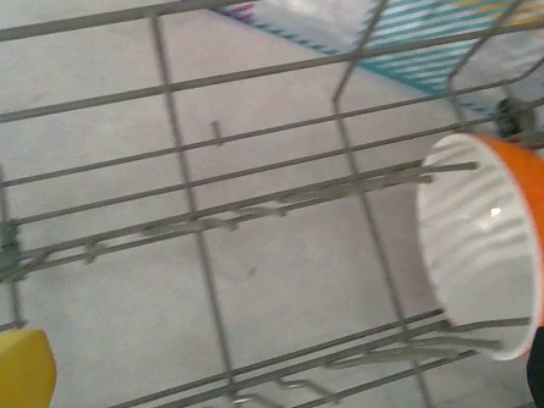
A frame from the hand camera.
Prompt: What's the approach-axis offset to the dish rack at (417,343) from the fingertips (millimeters)? Number only.
Response: 150

Prompt: Which way must you shift to be aligned with the dish rack at (417,343): left or right?
Response: right

